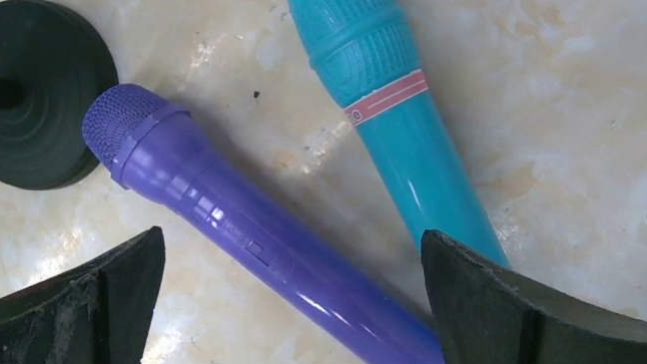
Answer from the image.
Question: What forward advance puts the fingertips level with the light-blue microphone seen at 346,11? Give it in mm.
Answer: 78 mm

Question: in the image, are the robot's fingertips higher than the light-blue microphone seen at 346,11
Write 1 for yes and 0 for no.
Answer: 0

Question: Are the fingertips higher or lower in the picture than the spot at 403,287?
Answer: higher

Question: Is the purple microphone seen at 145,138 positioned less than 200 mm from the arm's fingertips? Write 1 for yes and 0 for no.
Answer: 1

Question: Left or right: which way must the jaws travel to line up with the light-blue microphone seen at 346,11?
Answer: right

